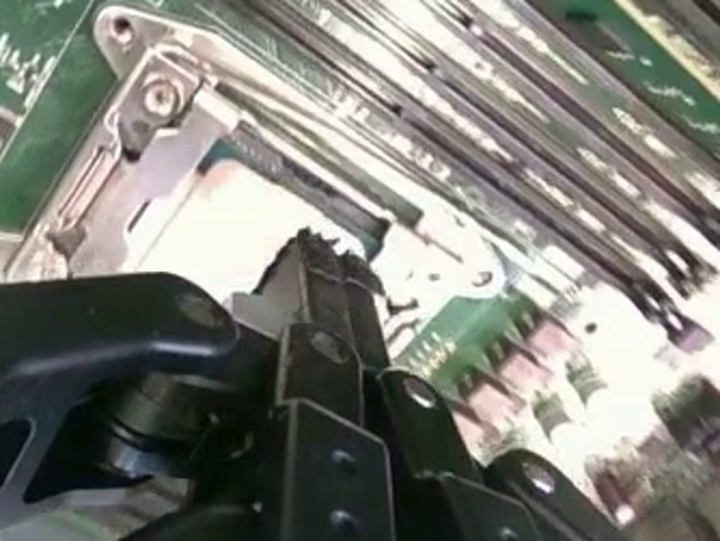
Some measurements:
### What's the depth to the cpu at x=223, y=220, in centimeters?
17.4 centimeters

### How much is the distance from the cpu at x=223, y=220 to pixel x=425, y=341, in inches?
2.3 inches

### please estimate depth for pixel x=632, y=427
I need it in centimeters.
22.6 centimeters

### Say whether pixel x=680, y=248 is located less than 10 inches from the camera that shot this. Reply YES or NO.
YES

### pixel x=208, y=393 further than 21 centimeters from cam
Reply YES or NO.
NO

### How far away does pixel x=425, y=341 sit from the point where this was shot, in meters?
0.204 meters

